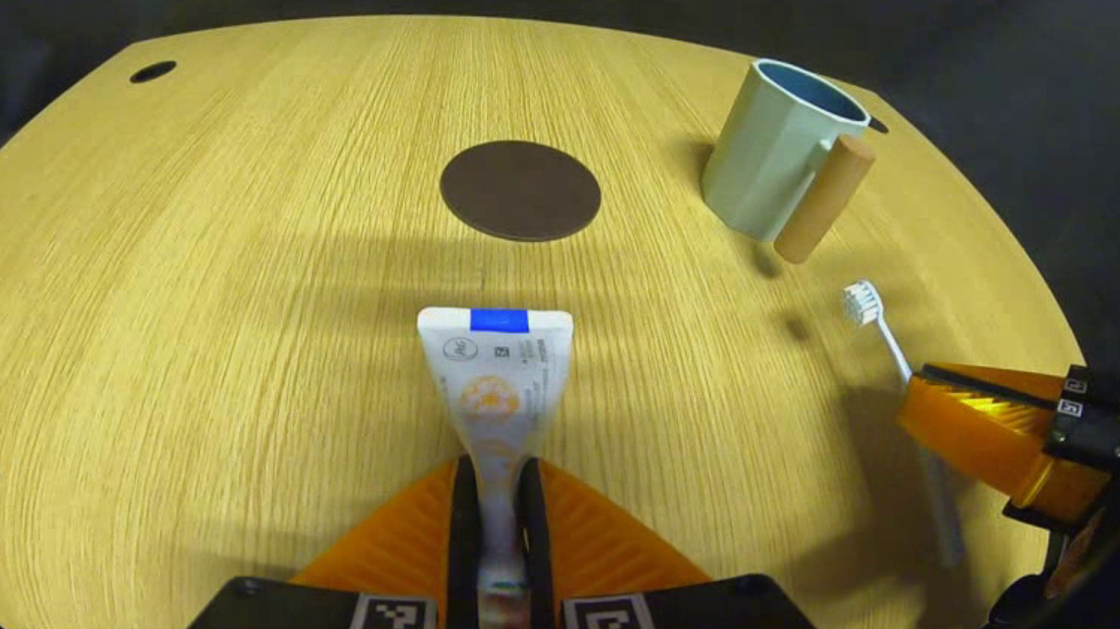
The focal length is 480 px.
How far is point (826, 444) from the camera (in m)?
0.17
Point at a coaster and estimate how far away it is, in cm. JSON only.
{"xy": [520, 190], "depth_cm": 26.4}
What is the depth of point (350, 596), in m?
0.07
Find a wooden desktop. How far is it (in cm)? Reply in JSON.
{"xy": [169, 314], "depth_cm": 18.9}
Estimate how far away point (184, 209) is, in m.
0.24
